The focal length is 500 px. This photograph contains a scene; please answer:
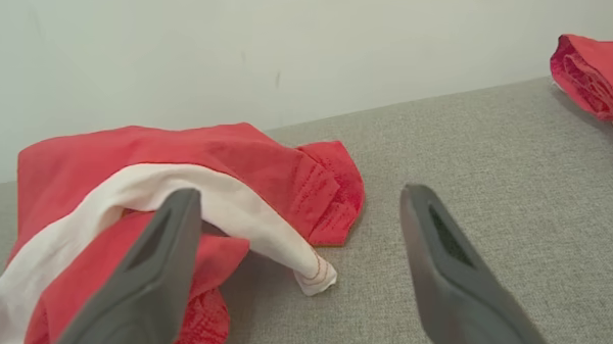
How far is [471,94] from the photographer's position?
1.409ft

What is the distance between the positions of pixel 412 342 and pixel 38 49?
23.75 inches

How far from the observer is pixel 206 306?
0.20 meters

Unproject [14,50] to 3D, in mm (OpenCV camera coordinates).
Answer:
(-363, -152, 630)

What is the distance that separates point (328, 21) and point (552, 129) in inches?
12.39

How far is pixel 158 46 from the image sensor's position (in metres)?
0.61

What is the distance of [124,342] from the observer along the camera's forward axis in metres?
0.07

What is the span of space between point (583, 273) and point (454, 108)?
0.696 feet

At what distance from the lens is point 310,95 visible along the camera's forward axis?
618mm

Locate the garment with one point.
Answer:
[144,212]

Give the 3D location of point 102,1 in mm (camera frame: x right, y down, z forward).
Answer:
(-237, -199, 591)

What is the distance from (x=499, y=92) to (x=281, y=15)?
0.27 m

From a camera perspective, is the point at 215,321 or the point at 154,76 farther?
the point at 154,76

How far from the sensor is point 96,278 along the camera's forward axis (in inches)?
7.19

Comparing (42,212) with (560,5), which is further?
(560,5)

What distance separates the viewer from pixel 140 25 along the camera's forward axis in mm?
599

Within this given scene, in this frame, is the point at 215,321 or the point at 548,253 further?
the point at 548,253

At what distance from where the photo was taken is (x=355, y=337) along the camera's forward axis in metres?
0.22
